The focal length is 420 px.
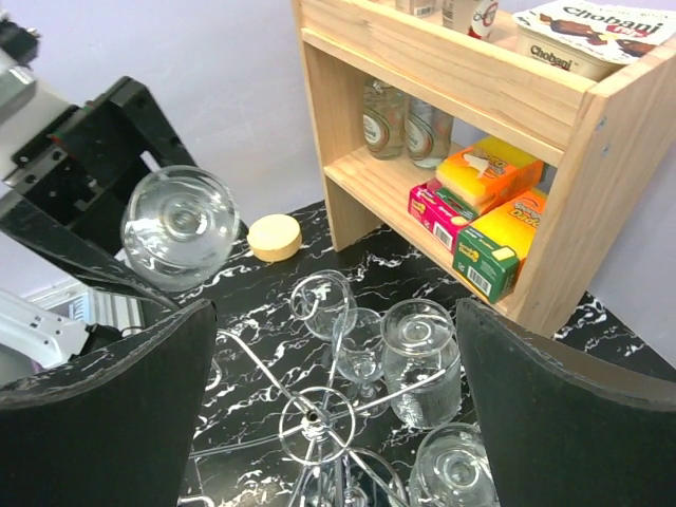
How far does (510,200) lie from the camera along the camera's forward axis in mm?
519

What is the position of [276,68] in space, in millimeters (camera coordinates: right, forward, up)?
(-121, 755, 348)

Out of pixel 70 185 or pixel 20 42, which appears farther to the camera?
pixel 70 185

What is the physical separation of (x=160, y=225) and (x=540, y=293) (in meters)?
0.405

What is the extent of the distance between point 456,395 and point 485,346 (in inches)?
10.53

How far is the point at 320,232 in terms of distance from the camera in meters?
0.889

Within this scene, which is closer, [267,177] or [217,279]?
[217,279]

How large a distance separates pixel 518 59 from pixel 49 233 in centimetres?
33.9

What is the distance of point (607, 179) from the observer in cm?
36.5

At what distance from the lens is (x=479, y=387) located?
0.410 ft

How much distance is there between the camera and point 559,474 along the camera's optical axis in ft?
0.263

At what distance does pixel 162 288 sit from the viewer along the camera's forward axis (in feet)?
0.854

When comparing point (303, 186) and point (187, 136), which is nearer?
point (187, 136)

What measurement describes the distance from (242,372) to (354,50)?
1.693ft

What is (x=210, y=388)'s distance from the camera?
0.679m

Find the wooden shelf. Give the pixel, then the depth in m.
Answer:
(593, 158), 0.314 m

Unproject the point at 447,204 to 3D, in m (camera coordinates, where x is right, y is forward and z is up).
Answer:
(0.135, 0.533, 0.069)

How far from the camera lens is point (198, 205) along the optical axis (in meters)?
0.220

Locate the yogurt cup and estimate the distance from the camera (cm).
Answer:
(581,36), 34.1 cm
